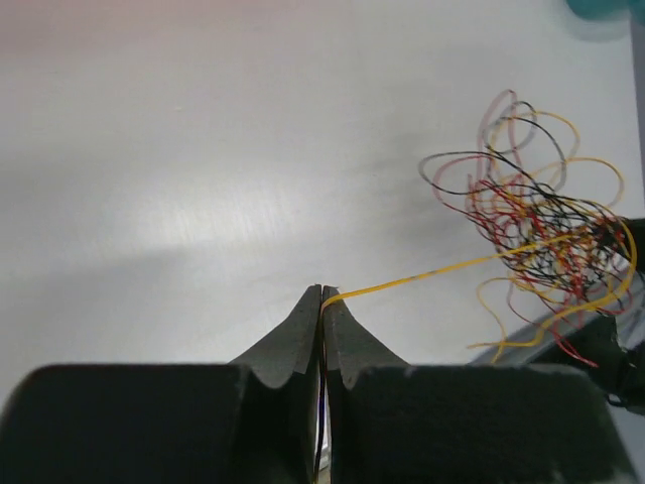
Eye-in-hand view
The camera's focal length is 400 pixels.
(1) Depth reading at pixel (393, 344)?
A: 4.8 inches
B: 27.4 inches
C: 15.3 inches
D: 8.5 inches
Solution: C
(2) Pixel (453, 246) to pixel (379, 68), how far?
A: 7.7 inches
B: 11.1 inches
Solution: A
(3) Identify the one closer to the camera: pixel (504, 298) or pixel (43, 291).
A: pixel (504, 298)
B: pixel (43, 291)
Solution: B
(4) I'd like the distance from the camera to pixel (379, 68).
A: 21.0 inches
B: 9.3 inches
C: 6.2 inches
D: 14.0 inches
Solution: D
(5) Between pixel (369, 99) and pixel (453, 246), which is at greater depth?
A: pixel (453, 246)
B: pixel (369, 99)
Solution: A
